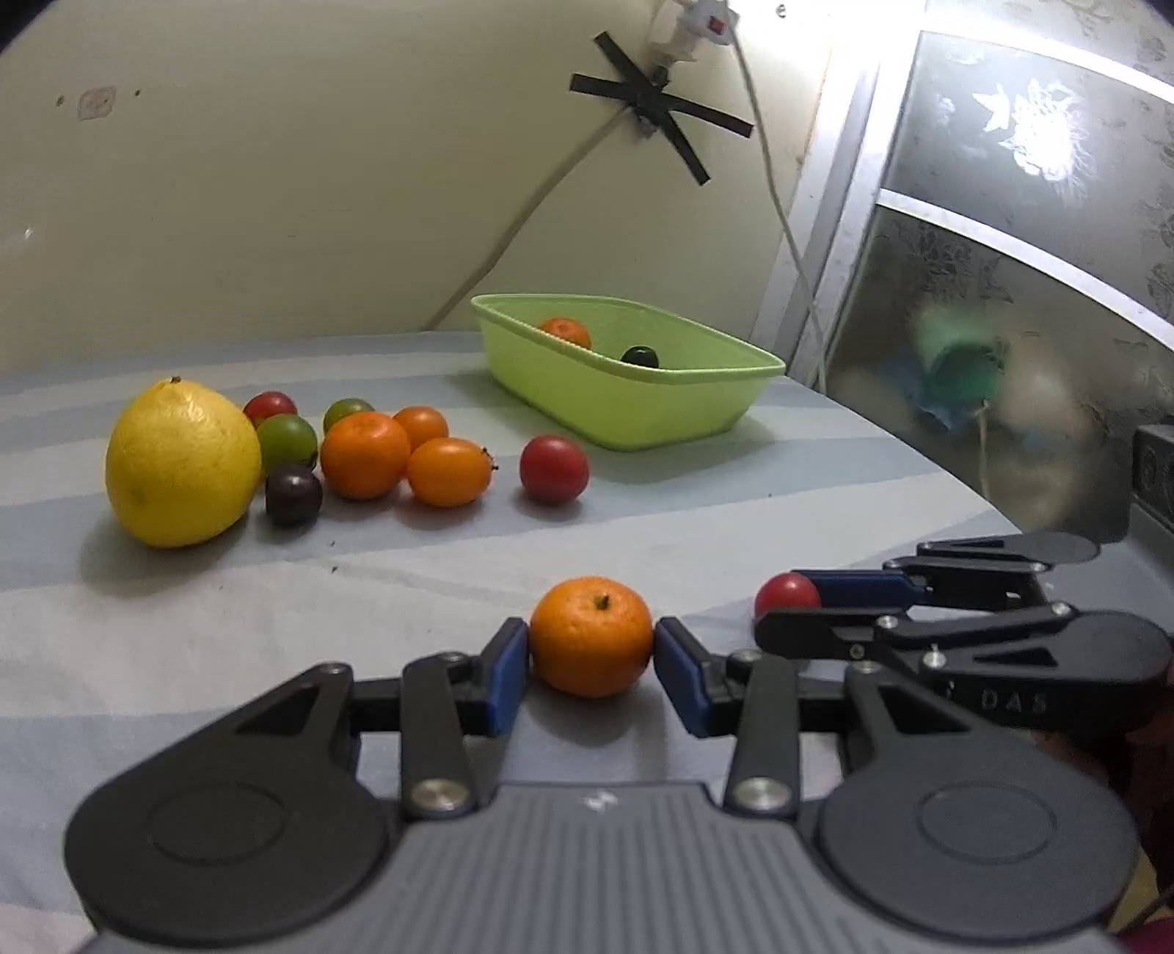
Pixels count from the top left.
Toward the lone red tomato at column 555, row 467, how far does the green basket at column 624, row 366 need to go in each camera direction: left/right, up/down, forward/back? [centimeters] Count right and down and forward as positive. Format: JSON
Answer: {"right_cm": -3.1, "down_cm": 5.2, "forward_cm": -3.1}
Would a person carrying the big yellow citrus over to the green basket at column 624, row 366 have to move it toward the right or the left side of the photo? Format: JSON
Answer: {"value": "right"}
With the big yellow citrus as the goal, is the required motion of the orange tangerine to the left or to the right in the image? Format: JSON
Answer: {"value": "left"}
